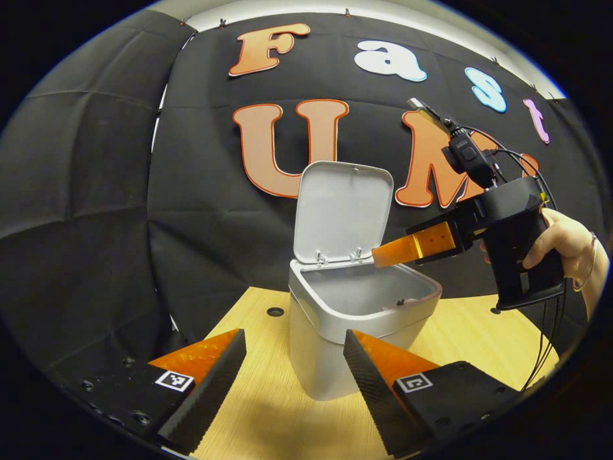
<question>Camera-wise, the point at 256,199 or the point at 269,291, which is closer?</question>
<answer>the point at 256,199</answer>
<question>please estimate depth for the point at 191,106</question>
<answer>19.6 in</answer>
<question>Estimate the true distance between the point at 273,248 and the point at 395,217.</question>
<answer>16.0 in</answer>
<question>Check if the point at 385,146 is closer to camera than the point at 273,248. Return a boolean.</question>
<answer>true</answer>
